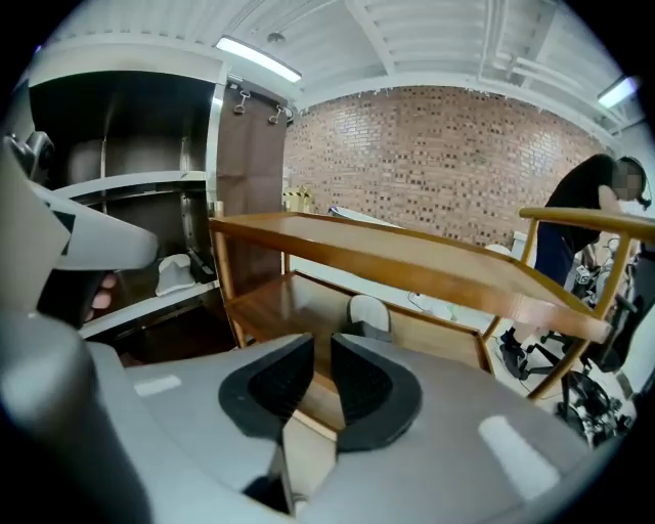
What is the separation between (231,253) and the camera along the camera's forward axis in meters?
0.456

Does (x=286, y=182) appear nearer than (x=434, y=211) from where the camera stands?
No

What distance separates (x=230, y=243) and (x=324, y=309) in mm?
355

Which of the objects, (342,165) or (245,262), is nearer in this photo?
(245,262)

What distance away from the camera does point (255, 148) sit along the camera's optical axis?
39.8cm

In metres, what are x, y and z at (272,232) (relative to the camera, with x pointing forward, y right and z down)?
(0.182, -0.064, -0.031)

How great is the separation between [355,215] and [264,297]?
1.650 meters

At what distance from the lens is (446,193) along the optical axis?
1.421m

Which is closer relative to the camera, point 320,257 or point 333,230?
point 320,257

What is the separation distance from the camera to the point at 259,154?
416mm

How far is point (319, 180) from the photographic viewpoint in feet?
7.527

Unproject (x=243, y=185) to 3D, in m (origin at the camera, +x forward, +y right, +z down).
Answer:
(0.420, -0.255, -0.224)

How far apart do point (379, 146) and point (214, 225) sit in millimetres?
2171

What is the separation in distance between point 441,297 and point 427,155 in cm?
209.9

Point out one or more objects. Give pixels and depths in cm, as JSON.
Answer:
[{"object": "slipper", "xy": [368, 310], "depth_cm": 36.8}]

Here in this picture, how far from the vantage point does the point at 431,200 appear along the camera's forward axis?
1542 mm

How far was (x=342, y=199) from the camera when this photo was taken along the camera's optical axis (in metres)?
2.174

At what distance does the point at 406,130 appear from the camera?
143.1 centimetres
